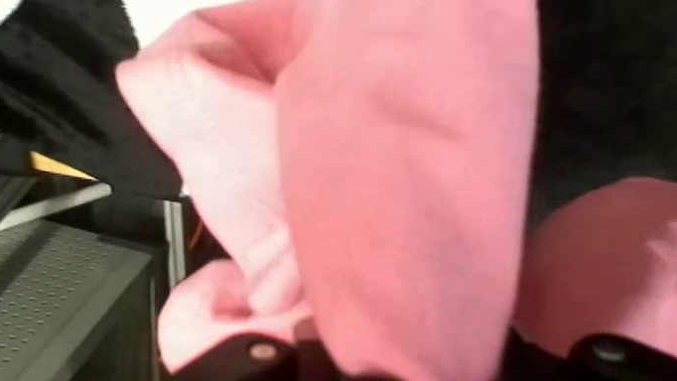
Length of the straight line joining the spot at (92,20) and the spot at (427,43), in cm? Answer: 37.9 cm.
At what distance from the camera does the spot at (92,20) appear, in cm? Answer: 45.5 cm.
Guess how far the spot at (427,43) is from the lens. Report lengths in cm. Answer: 12.8 cm.
Find the depth of the spot at (614,26). Report lengths in cm. Answer: 39.3 cm.
Please verify whether the lens is less than 22 cm from the spot at (526,120). (yes/no) Answer: Yes.
Give me the depth of the spot at (442,258). Report lengths in cm. Answer: 12.1 cm.
Range to the spot at (117,251), in cm? Answer: 141.6 cm.
